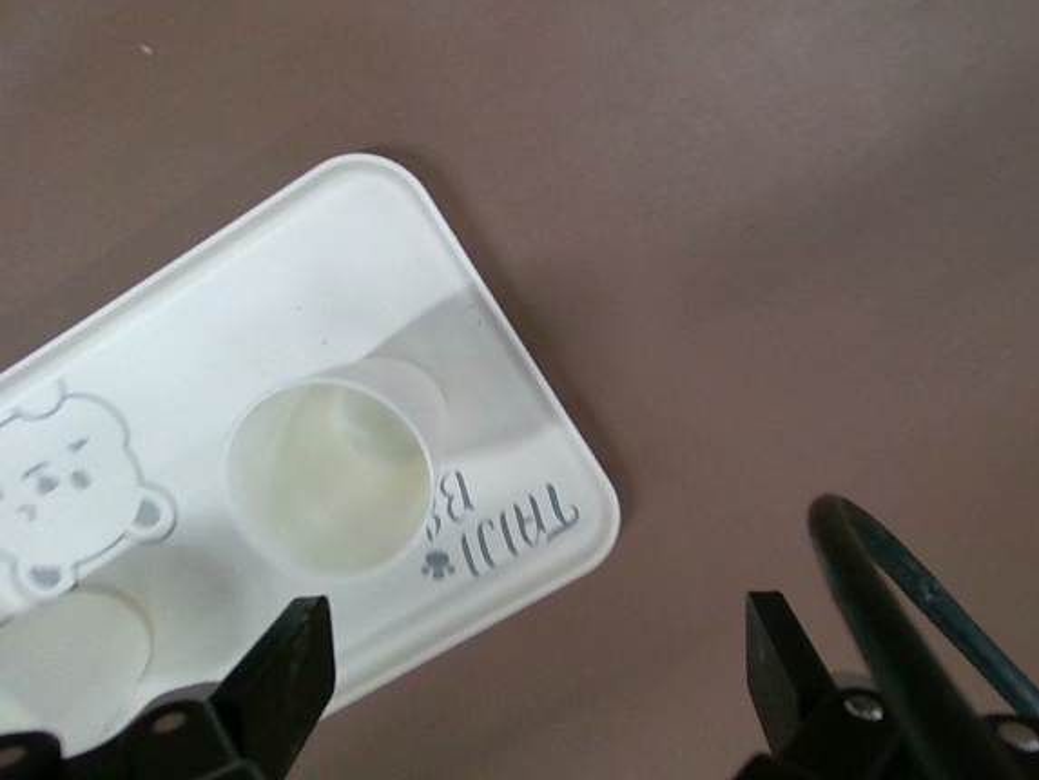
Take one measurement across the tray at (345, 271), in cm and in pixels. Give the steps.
Real span ≈ 22.2 cm
Edges: (134, 289), (383, 683)
Span in pixels = √((383 − 134)² + (683 − 289)²) = 466 px
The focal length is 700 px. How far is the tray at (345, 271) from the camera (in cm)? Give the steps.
Depth = focal length × real span / span in pixels = 700 × 22.2 / 466 = 33.3 cm
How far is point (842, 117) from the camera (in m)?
0.304
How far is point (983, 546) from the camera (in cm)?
34.5
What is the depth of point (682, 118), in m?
0.304
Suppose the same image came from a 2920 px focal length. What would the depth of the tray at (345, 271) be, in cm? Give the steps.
Depth = focal length × real span / span in pixels = 2920 × 22.2 / 466 = 139.1 cm
